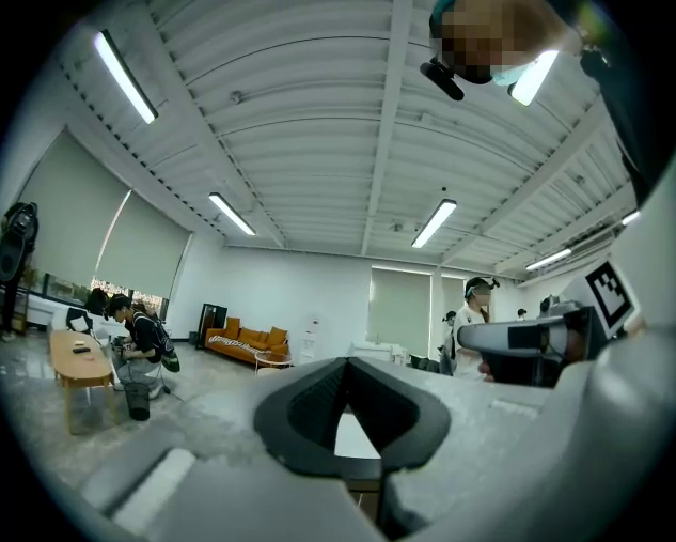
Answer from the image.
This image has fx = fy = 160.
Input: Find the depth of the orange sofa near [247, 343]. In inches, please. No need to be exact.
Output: Approx. 108 inches.
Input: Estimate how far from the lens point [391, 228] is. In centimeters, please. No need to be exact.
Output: Approx. 214 centimeters.
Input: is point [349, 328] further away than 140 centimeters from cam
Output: Yep.
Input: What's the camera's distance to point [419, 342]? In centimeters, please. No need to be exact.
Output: Approx. 303 centimeters.
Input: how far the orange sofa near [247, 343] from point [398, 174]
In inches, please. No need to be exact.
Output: Approx. 146 inches.
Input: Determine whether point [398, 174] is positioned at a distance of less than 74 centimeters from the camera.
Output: Nope.
